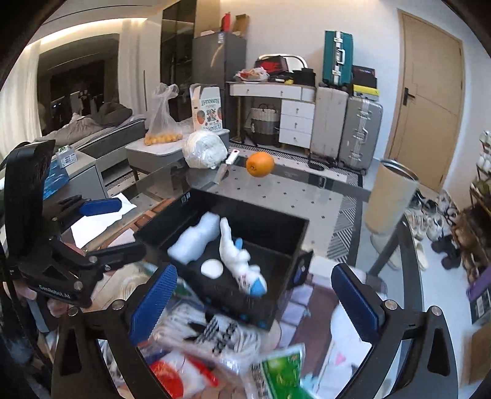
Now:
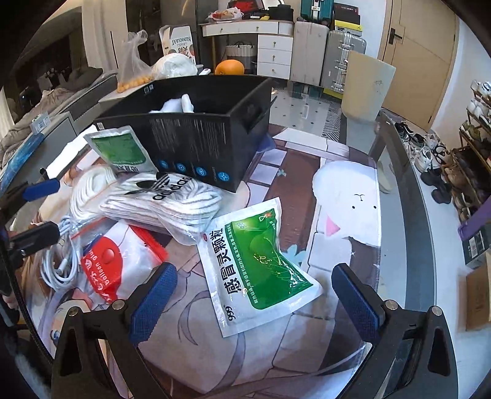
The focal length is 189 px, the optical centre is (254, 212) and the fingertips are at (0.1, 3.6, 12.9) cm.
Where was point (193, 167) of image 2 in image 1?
[237, 313]
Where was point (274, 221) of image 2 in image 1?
[299, 362]
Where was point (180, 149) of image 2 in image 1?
[223, 295]
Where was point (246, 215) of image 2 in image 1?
[279, 356]
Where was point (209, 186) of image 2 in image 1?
[251, 332]
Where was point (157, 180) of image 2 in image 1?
[208, 324]
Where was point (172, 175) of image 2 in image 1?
[219, 318]
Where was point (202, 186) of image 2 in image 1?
[246, 335]
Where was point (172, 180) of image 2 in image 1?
[221, 326]
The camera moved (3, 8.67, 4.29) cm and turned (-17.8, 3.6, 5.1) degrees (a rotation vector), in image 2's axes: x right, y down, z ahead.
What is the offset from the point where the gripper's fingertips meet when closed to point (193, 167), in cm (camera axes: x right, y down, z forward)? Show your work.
Match in image 1: (237, 313)
Lens distortion: too large to triangulate
Depth ≈ 15.3 cm
Right of the camera ≈ -5.2 cm
Down from the camera ≈ -3.9 cm
From the fingertips = (right, down, depth) − fingertips = (-5.2, -3.9, 15.3) − (0.1, 3.6, 12.9) = (-5.3, -7.5, 2.4) cm
If I closed now, would that point be between the fingertips? no
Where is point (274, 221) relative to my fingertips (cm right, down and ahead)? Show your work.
Match in image 1: (299, 362)
Lens distortion: too large to triangulate
Depth ≈ 13.5 cm
Right of the camera = (x − centre x) × depth ÷ focal length = (274 − 254) × 13.5 ÷ 189 = 1.4 cm
Down from the camera = (y − centre y) × depth ÷ focal length = (221 − 212) × 13.5 ÷ 189 = 0.6 cm
From the fingertips = (right, down, depth) − fingertips = (1.4, 0.6, 13.5) − (0.1, 3.6, 12.9) = (1.3, -3.0, 0.6) cm
If I closed now, would that point be between the fingertips? no
